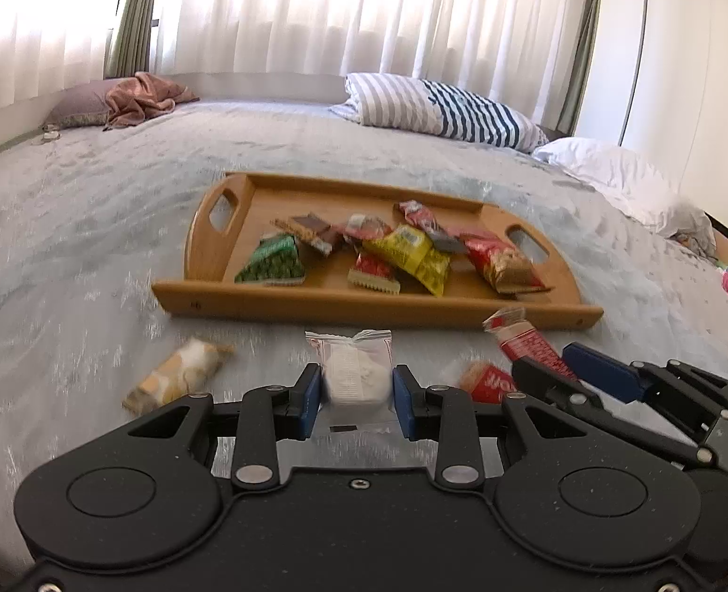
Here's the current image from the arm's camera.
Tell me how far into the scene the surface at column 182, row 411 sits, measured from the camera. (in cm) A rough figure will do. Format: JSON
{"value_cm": 9}
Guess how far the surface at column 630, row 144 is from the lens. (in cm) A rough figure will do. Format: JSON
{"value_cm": 110}
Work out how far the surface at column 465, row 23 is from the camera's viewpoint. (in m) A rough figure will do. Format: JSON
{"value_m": 1.30}
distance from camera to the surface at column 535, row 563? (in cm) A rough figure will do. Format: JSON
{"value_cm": 4}
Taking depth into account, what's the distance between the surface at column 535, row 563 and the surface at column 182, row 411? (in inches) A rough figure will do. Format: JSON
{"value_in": 4}
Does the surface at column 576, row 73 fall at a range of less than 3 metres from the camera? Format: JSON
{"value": true}
